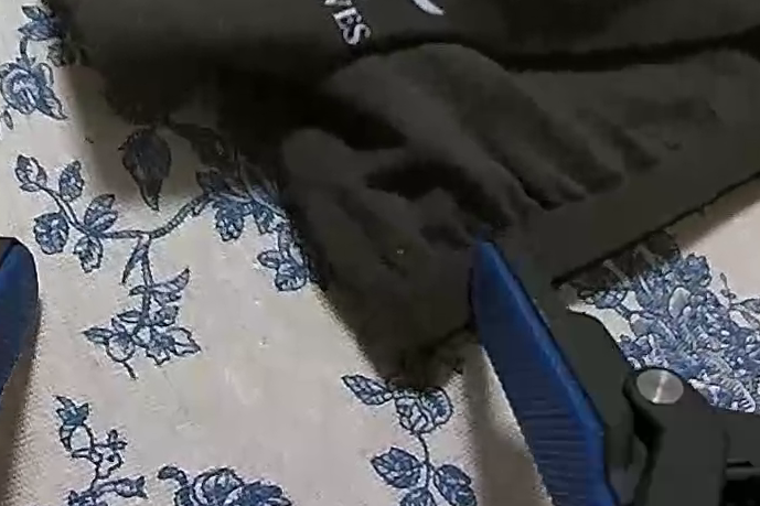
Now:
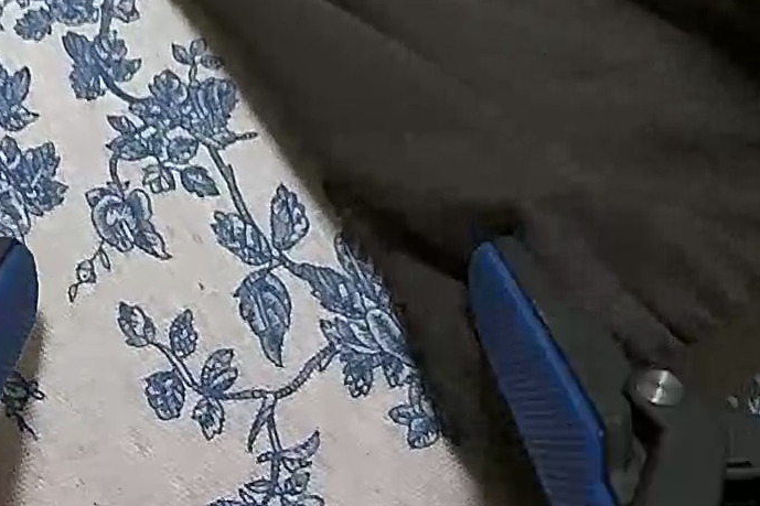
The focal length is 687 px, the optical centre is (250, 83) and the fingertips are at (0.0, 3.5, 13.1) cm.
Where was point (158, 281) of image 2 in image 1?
[52, 137]
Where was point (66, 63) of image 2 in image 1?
out of view
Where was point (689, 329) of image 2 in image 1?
[553, 192]
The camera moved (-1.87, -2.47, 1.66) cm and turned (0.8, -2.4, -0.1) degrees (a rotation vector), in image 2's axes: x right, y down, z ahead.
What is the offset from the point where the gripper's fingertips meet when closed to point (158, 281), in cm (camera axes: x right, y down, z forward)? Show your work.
Same point in image 1: (52, 137)
Lens distortion: small
Corrected for the turn = (52, 137) rotated by (-0.8, 2.4, 0.1) degrees = (82, 146)
Disparity in y = 146 - 281 = -135 px
Pixels from centre = 146 - 83 = 63 px
Depth = (focal length · move down - pixels from centre · move ahead) / disparity = (687 · (-2.47) - 63 · 1.66) / (-135) = (-1696.89 - 104.58) / (-135) = -1801.47 / (-135) = 13.3 cm
Right of the camera ≈ -1.9 cm
Down from the camera ≈ 4.0 cm
From the fingertips = (right, down, depth) - fingertips = (-1.9, 4.0, 13.3) - (0.0, 3.5, 13.1) = (-1.9, 0.5, 0.2) cm
Between the fingers? yes
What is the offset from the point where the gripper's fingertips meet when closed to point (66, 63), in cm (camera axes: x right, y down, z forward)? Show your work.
Same point in image 1: out of view, so can't triangulate
Estimated depth ≈ 16.5 cm
Right of the camera = (x - centre x) · depth / focal length = (66 - 250) · 16.5 / 687 = -4.4 cm
Down from the camera = (y - centre y) · depth / focal length = (63 - 83) · 16.5 / 687 = -0.5 cm
From the fingertips = (right, down, depth) - fingertips = (-4.4, -0.5, 16.5) - (0.0, 3.5, 13.1) = (-4.4, -4.0, 3.4) cm
Between the fingers? no
